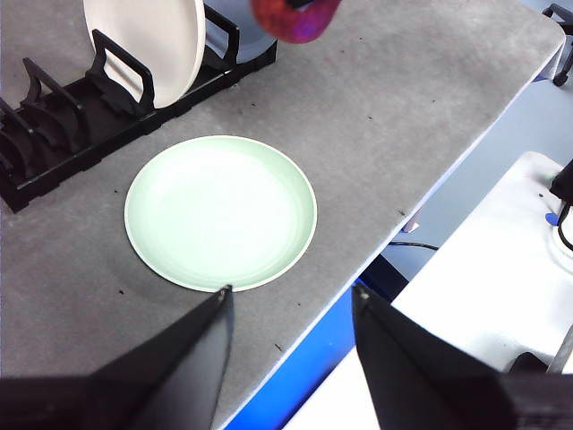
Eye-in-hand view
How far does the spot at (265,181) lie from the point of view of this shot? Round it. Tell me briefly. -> The spot at (265,181) is at a depth of 48 cm.
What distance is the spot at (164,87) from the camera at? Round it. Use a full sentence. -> The spot at (164,87) has a depth from the camera of 48 cm.
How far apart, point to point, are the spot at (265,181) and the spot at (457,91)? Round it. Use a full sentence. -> In the real scene, the spot at (265,181) and the spot at (457,91) are separated by 35 cm, point to point.
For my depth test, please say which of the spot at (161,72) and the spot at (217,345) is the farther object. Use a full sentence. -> Given the spot at (161,72) and the spot at (217,345), the farther one from the lens is the spot at (161,72).
